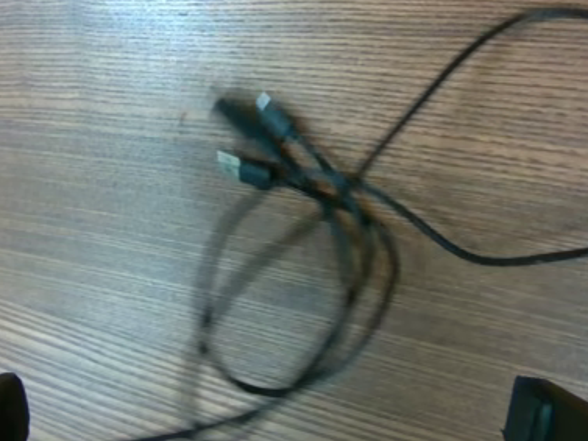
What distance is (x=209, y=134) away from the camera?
0.810 ft

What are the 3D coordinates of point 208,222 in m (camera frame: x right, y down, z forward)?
(-0.044, 0.001, 0.259)

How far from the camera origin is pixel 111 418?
318mm

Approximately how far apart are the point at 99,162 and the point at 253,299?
113mm

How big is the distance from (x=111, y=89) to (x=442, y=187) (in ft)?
0.564

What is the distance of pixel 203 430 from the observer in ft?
0.966

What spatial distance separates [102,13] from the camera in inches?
9.83

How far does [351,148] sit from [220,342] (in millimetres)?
128

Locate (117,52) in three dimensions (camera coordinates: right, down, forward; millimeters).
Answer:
(-90, -86, 252)

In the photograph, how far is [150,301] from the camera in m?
0.284

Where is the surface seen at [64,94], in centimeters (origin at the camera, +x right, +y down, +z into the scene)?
(-12.5, -6.9, 26.8)

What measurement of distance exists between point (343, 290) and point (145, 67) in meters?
0.147

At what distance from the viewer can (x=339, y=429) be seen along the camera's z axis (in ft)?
0.867

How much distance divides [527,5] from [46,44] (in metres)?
0.234

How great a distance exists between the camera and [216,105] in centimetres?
24.2

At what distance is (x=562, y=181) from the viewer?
0.665 ft

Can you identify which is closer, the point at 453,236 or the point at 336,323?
the point at 453,236

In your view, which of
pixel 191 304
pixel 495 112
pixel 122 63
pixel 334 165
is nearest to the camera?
pixel 495 112

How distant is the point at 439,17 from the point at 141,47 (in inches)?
5.56

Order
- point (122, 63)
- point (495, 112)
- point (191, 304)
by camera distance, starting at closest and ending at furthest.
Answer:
point (495, 112)
point (122, 63)
point (191, 304)

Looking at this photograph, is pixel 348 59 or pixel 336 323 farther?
pixel 336 323

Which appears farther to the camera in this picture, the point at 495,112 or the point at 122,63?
the point at 122,63

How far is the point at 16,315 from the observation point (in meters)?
0.323
